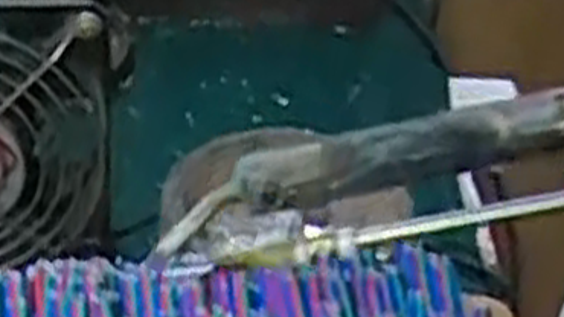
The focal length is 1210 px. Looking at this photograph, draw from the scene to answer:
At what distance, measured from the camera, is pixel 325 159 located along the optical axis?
24.9cm

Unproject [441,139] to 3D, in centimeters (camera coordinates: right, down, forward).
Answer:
(3.2, -0.4, 24.7)

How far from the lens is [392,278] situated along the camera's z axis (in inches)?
11.95

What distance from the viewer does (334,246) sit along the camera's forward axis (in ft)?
0.846

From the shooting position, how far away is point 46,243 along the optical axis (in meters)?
0.415

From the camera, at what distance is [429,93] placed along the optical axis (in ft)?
1.757

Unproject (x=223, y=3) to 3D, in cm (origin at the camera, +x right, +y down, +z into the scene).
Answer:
(-2.8, -7.2, 56.6)

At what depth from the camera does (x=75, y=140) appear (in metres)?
0.396

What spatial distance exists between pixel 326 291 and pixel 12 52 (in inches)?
5.50

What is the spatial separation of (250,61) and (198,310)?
11.52 inches

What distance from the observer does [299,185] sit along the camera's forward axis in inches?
9.87

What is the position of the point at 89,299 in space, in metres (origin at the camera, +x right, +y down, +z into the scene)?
(-0.047, 0.035, 0.294)

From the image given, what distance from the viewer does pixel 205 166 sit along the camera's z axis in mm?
463

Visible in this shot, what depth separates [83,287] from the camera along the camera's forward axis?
0.969 feet
